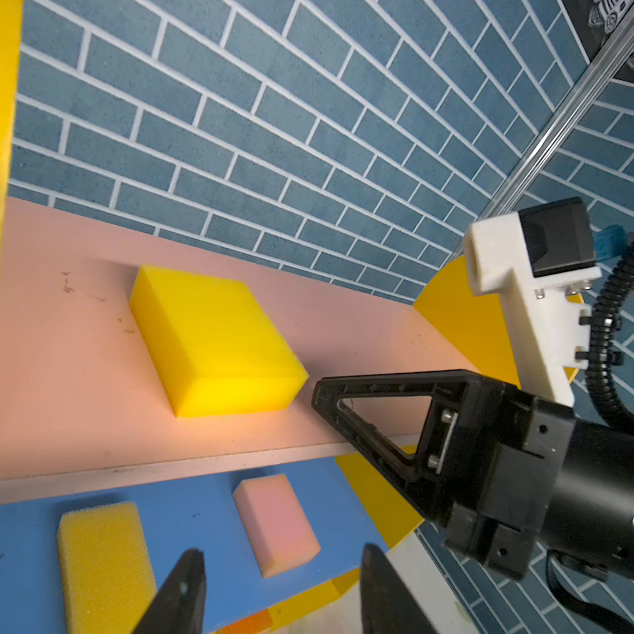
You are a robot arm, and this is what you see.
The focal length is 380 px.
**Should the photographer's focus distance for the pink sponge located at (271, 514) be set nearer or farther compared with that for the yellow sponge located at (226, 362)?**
farther

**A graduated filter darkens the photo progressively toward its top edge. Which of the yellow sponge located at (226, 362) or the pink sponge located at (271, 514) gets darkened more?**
the yellow sponge

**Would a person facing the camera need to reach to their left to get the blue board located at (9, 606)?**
no

